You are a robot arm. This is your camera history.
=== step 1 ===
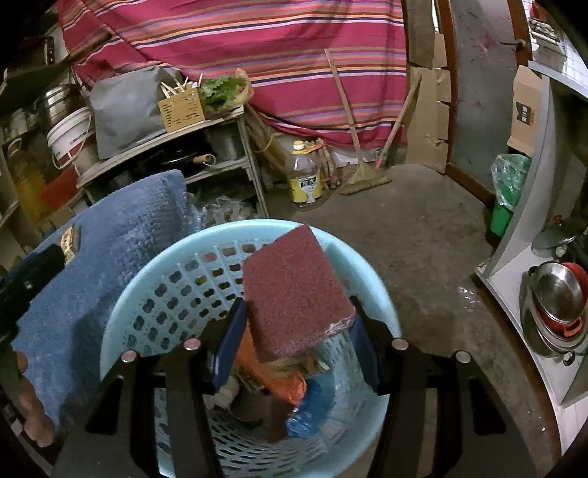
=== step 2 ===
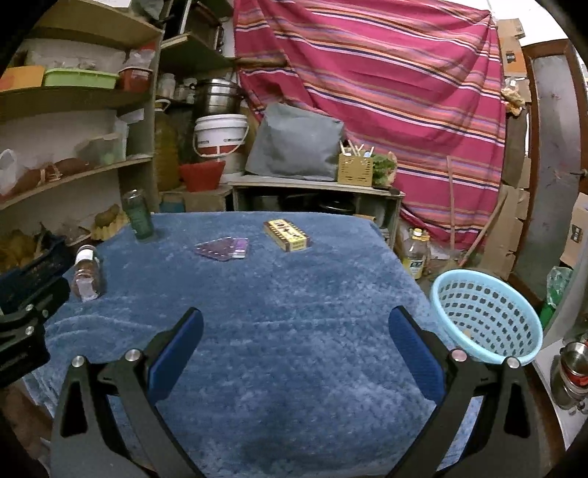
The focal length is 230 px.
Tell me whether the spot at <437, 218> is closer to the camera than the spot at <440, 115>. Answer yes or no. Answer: No
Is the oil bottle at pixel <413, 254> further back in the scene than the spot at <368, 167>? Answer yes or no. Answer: Yes
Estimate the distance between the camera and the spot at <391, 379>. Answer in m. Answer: 0.181 m
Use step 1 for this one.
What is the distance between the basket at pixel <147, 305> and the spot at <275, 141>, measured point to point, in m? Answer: 1.002 m
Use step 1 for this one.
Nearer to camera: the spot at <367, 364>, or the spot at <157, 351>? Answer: The spot at <367, 364>
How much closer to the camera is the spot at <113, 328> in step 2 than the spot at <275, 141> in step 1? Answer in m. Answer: 0.815 m
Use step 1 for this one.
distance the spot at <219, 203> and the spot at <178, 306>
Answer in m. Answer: 0.799 m
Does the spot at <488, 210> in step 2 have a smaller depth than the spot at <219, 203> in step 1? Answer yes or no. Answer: No
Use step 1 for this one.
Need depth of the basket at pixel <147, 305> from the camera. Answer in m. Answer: 0.197 m
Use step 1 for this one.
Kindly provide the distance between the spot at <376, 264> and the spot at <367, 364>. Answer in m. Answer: 0.795 m
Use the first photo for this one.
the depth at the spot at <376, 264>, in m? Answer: 0.818 m
